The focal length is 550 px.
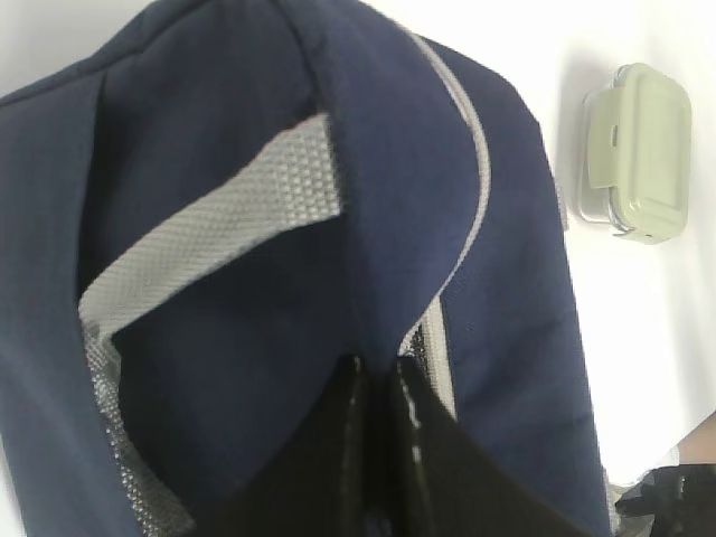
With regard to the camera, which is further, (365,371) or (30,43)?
(30,43)

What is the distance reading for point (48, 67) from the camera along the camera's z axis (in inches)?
8.46

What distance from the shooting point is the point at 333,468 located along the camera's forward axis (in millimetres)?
76

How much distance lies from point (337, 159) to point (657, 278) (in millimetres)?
440

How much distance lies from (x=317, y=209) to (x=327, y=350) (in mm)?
33

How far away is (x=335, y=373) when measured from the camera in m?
0.109

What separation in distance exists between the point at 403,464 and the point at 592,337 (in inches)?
14.80

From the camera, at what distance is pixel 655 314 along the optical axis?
456 mm

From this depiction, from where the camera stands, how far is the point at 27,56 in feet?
0.693

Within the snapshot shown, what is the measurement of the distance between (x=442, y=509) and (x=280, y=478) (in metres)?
0.022

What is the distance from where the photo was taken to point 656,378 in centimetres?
45.9

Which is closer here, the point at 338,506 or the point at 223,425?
the point at 338,506

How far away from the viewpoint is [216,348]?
12.4cm

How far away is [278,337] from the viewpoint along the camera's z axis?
119 mm

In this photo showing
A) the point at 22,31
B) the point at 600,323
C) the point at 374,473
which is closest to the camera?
the point at 374,473

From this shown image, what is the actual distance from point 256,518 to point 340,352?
1.92 inches

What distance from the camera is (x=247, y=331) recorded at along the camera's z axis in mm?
121

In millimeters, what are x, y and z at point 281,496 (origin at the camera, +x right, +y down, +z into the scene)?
(-10, 31, 69)

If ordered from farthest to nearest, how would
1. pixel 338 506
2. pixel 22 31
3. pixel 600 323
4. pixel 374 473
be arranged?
pixel 600 323 → pixel 22 31 → pixel 374 473 → pixel 338 506

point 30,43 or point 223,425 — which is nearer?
point 223,425

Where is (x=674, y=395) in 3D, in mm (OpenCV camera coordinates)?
(269, 124, 472)

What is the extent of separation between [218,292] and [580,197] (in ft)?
1.118

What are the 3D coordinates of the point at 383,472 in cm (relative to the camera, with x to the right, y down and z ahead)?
(0.5, 4.0, 9.9)
